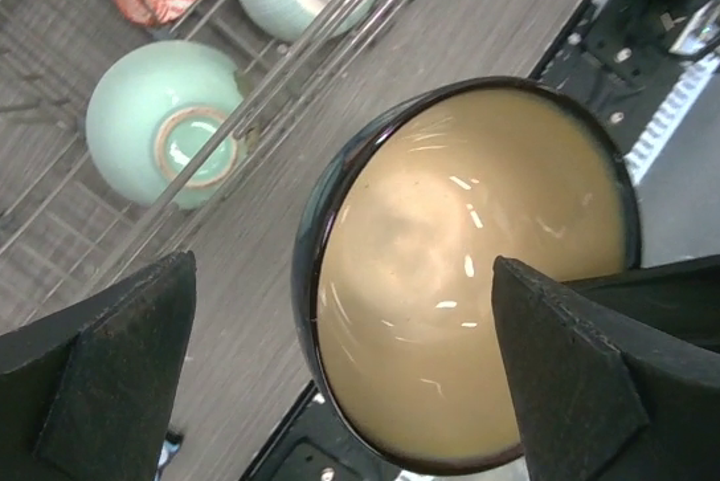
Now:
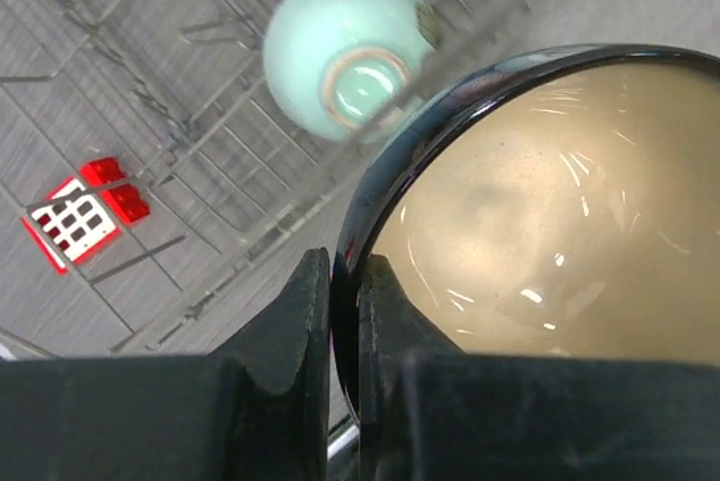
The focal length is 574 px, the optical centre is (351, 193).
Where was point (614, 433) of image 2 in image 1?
on the gripper
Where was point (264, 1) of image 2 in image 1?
[77, 88]
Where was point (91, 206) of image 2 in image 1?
out of view
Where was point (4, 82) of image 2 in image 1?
out of view
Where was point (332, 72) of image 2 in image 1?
[162, 132]
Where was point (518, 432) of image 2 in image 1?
on the gripper
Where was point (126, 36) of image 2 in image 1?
out of view
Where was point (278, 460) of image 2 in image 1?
on the gripper
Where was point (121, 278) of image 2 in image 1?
out of view
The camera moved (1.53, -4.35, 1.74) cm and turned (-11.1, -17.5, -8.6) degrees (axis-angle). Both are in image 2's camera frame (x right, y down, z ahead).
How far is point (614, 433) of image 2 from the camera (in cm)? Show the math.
Match in image 1: it moves with the camera, so can't triangulate
Estimated depth ≈ 3.1 cm
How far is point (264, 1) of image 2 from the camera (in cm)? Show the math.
Match in image 1: (77, 88)
Lens distortion: small
Corrected for the turn = (77, 88) rotated by (11.1, 17.5, 8.6) degrees = (286, -45)
Shift in y = -45 − 1 = -46 px
Pixels from centre = -45 − 193 = -238 px
Depth = (focal length × move down − pixels from centre × move ahead) ÷ shift = (574 × (-4.35) − (-238) × 1.74) ÷ (-46) = (-2496.9 − (-414.12)) ÷ (-46) = -2082.78 ÷ (-46) = 45.3 cm
